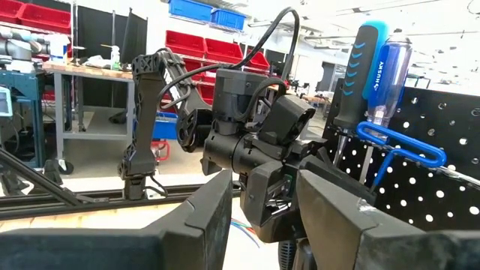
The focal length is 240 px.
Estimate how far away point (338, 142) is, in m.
0.321
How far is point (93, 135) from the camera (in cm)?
224.6
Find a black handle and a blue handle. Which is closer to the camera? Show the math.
Black handle: pixel (349, 117), depth: about 27.0 cm
Blue handle: pixel (430, 163), depth: about 20.0 cm
Compare the depths: 20.0 < 27.0
Closer to the camera: blue handle
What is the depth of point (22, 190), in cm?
63.7
